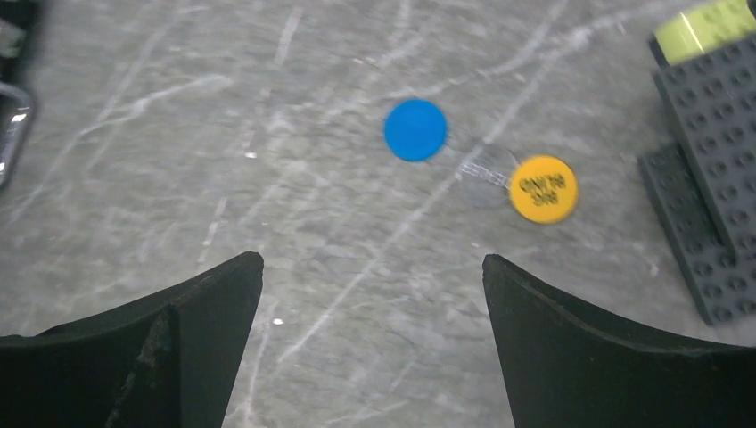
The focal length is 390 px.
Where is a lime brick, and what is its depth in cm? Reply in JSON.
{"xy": [703, 27], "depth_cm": 26.1}
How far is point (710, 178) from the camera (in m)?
0.239
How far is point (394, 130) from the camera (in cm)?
31.3
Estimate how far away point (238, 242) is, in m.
0.329
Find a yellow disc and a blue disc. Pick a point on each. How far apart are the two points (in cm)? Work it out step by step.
Yellow disc: pixel (542, 189), depth ≈ 28.9 cm
Blue disc: pixel (414, 129), depth ≈ 31.0 cm
Gap across the image ≈ 10.6 cm
Depth gap = 31.0 − 28.9 = 2.1 cm
Straight-line distance = √(gap across the image² + depth gap²) = √(10.6² + 2.1²) = 10.8 cm
